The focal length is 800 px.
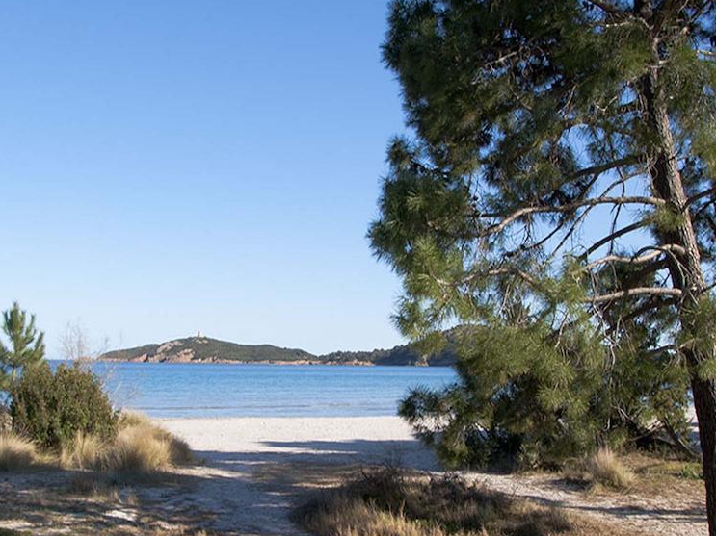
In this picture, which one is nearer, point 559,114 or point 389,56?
point 559,114

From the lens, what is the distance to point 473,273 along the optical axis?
21.4ft

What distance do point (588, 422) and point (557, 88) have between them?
10.0 feet

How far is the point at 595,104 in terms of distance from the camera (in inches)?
267

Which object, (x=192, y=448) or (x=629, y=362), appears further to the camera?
(x=192, y=448)

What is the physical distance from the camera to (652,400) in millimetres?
8099

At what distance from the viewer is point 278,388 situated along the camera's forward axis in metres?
62.9

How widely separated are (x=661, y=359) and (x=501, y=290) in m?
1.49

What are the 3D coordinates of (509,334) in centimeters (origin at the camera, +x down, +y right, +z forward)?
(50, 115, 613)

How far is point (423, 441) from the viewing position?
8500mm

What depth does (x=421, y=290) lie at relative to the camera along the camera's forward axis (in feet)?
18.9

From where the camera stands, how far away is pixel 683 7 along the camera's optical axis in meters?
7.33

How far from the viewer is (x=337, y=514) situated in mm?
9418

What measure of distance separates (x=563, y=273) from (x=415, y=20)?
3.32 metres

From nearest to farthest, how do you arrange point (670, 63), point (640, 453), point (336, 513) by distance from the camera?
1. point (670, 63)
2. point (336, 513)
3. point (640, 453)

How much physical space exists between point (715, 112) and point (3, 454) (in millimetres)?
11026

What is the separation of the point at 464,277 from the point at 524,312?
0.65 meters

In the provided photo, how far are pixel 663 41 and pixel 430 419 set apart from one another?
429 centimetres

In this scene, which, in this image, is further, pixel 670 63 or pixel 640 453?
pixel 640 453

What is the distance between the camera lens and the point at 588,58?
6.50 meters

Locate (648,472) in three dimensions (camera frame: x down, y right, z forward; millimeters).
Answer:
(3476, 4930, 13905)

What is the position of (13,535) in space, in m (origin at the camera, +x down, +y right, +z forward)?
(2.71, -3.50, 7.99)

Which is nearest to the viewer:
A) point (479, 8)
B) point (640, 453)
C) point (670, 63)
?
point (670, 63)
